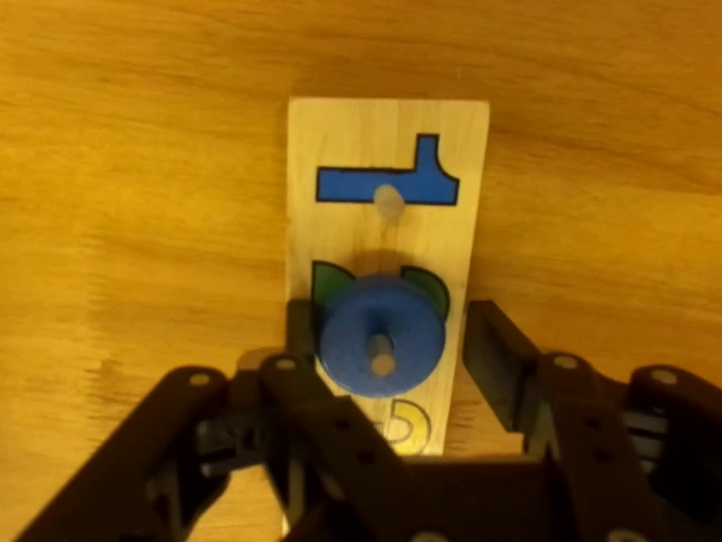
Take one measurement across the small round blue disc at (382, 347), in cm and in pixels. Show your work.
Actual size ≈ 3.6 cm
Edges: (382, 275), (382, 396)
Size in pixels = 396 - 275 = 121 px
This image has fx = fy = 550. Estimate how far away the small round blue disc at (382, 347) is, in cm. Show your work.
Distance = focal length × actual size / size in pixels = 550 × 3.6 / 121 = 16.4 cm
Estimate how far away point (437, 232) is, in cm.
16.2
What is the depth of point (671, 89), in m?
0.155
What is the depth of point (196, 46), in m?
0.154
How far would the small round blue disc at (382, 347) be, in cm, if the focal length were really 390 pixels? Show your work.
Distance = focal length × actual size / size in pixels = 390 × 3.6 / 121 = 11.6 cm
